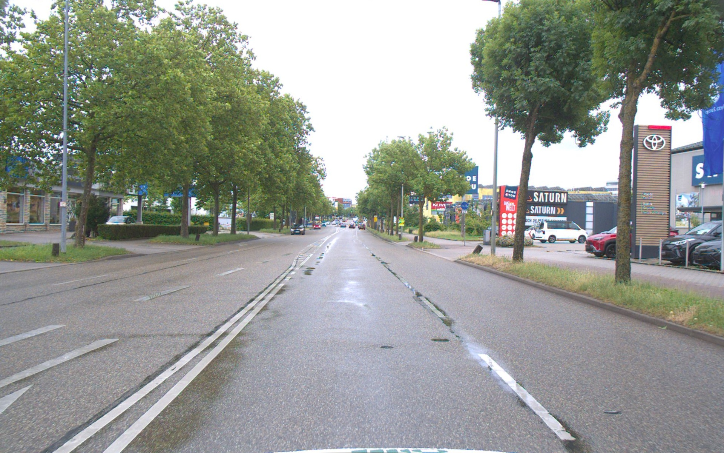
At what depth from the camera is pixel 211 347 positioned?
24.8 ft

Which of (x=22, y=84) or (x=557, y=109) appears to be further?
(x=22, y=84)

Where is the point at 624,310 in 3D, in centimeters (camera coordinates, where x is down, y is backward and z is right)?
(150, -1088, 458)

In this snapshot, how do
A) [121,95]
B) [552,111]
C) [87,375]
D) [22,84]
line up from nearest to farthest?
[87,375] < [552,111] < [22,84] < [121,95]

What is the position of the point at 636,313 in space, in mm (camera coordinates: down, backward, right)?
(1487, -10470, 4619)

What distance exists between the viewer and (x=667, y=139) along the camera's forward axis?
2649 cm

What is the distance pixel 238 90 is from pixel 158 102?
15.0m

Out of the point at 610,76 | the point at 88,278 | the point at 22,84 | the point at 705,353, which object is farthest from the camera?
the point at 22,84

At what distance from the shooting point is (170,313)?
10.4 m

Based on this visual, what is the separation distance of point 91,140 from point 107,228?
14955 millimetres

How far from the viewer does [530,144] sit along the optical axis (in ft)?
65.8

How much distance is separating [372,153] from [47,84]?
53044 mm

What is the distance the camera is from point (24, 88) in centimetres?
2784

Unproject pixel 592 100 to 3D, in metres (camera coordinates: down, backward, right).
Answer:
(-3.63, -19.02, 7.02)

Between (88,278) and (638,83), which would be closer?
(638,83)

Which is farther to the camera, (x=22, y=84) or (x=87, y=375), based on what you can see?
(x=22, y=84)

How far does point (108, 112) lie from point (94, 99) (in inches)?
91.2

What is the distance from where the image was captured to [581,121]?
19883 millimetres

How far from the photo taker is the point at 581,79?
58.5 feet

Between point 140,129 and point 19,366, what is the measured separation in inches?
1024

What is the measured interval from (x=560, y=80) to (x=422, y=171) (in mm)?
26188

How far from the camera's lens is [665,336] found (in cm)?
856

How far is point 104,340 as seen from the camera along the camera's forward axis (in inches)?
319
